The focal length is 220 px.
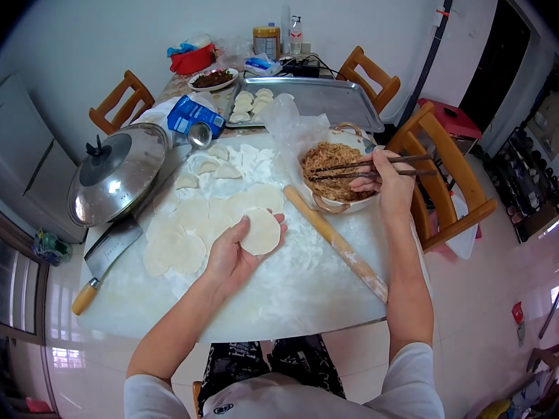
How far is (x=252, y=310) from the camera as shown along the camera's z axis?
0.32 meters

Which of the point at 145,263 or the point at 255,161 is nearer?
the point at 145,263

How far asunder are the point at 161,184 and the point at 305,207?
1.087 feet

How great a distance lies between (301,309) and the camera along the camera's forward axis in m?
0.32

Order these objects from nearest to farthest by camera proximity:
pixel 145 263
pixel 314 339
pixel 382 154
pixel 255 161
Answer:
pixel 382 154 < pixel 145 263 < pixel 255 161 < pixel 314 339

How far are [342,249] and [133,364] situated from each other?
15.93 inches

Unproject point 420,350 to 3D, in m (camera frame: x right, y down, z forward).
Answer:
(0.212, 0.209, 0.217)

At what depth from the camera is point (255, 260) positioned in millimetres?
337

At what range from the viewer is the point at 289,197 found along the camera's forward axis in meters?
0.41

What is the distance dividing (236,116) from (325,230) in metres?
0.43

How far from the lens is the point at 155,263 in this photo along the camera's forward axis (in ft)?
1.15

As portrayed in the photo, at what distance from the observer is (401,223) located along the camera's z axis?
25.5cm

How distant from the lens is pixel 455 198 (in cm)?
101.6

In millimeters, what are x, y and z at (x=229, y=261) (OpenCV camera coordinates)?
(-69, 71, 285)

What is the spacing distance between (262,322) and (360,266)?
183 millimetres

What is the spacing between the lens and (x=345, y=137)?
43.8 cm

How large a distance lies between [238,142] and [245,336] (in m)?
0.43

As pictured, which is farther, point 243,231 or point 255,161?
point 255,161

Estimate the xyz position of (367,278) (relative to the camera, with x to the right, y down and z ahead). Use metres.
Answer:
(0.146, 0.114, 0.323)

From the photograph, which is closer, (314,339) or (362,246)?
(362,246)

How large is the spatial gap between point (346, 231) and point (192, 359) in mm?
1278

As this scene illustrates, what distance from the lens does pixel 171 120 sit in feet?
1.53

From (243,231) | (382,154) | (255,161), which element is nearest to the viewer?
(382,154)
